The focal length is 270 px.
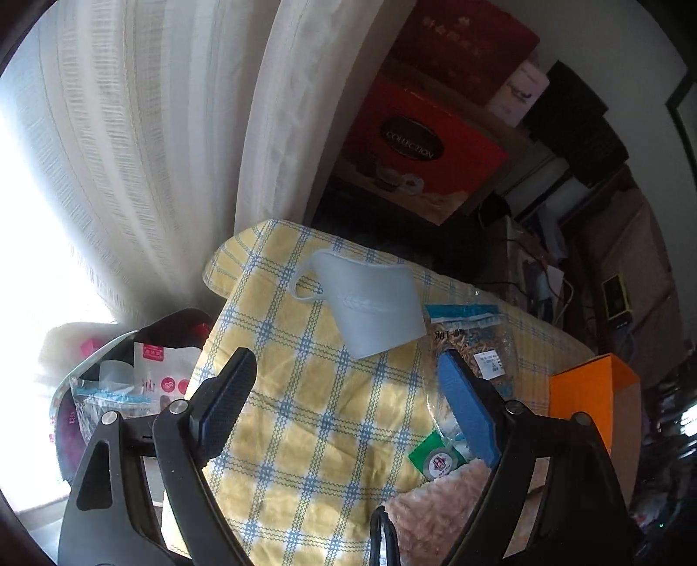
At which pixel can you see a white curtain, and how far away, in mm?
(153, 131), 123 mm

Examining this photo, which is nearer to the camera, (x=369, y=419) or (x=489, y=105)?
(x=369, y=419)

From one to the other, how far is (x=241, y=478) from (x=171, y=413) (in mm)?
105

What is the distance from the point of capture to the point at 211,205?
0.842 feet

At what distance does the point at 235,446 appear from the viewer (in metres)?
0.134

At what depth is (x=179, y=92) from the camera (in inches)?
4.55

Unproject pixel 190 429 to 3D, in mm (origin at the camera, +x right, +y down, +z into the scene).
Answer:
(-46, 43, 61)

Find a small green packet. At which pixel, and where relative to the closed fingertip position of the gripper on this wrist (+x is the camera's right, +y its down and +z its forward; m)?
(436,459), offset (0.068, 0.101, 0.032)

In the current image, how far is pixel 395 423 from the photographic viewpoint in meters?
0.174

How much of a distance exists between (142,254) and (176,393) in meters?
0.194

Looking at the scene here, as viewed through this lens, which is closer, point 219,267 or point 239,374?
point 239,374

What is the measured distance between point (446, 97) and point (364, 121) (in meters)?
0.163

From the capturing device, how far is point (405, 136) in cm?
40.9

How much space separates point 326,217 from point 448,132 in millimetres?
302

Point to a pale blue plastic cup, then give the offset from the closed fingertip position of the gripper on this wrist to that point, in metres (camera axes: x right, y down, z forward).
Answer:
(370, 305), offset (0.015, -0.021, 0.024)

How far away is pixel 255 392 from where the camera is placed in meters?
0.154

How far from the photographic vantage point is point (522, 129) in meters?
0.467

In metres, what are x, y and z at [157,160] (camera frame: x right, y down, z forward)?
(-0.136, -0.087, 0.144)

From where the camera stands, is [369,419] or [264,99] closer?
[264,99]

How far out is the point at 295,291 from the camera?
0.197 m

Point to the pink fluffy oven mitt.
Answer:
(431,518)

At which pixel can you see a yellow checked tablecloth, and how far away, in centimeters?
[305,427], 15.5 centimeters
